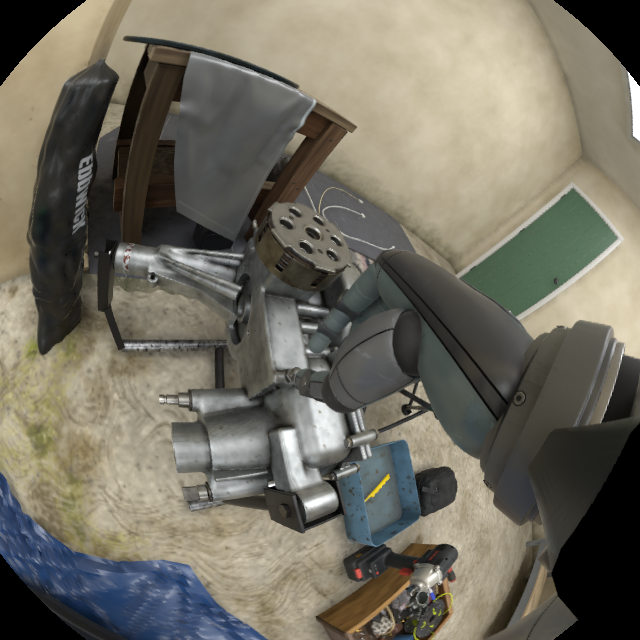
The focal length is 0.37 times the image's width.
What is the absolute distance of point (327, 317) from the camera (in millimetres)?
196

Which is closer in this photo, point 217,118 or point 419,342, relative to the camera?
point 419,342

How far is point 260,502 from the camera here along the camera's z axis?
0.25 metres

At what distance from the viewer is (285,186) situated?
0.57 m

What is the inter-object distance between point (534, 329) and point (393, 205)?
1946 millimetres

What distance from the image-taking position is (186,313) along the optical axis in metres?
0.51

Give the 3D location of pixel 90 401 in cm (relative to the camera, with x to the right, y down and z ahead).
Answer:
(-43.8, 15.6, 28.5)

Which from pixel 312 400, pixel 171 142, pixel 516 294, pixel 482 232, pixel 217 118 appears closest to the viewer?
pixel 312 400

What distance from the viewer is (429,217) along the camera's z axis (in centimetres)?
209.6

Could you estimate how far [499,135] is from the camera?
1.22 m

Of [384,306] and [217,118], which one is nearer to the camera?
[384,306]

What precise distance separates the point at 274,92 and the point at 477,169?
7.424 ft

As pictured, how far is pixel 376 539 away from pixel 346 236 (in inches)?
49.34

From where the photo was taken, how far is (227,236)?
0.58 meters

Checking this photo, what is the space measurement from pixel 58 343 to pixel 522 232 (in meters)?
3.41

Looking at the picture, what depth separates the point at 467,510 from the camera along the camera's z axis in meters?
0.70

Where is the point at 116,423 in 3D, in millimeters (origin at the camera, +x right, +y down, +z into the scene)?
(-383, 195, 303)

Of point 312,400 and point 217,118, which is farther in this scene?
point 217,118

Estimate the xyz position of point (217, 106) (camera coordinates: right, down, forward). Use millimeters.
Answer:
(-165, -344, 249)

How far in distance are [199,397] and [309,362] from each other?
0.437 ft

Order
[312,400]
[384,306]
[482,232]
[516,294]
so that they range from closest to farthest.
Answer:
[384,306] → [312,400] → [516,294] → [482,232]

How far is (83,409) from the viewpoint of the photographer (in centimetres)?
26.8
